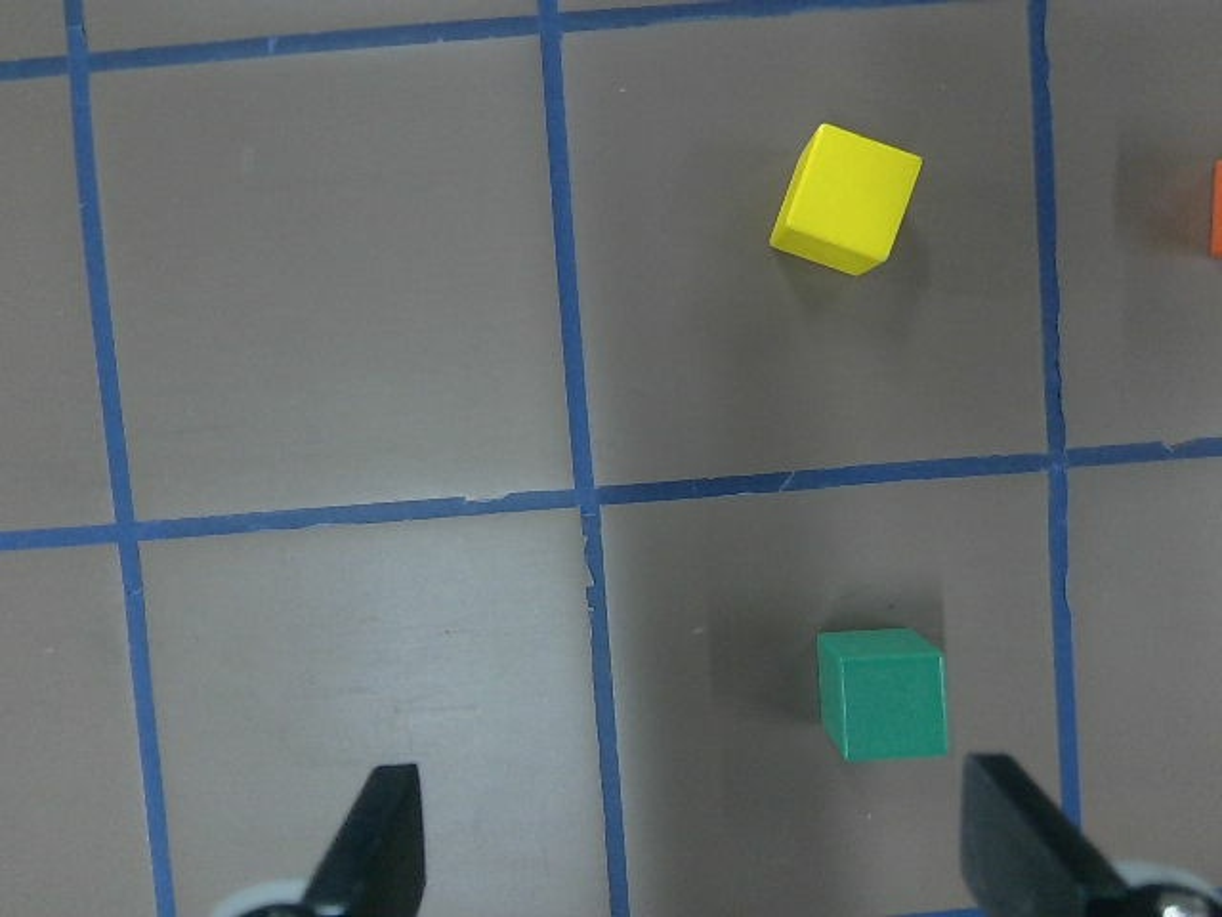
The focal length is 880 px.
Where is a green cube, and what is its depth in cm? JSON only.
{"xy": [881, 677], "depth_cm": 41.1}
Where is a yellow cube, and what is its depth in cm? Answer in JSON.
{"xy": [850, 190], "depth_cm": 39.6}
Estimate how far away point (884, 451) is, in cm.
45.4
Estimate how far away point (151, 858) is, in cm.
46.9
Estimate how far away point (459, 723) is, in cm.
46.4
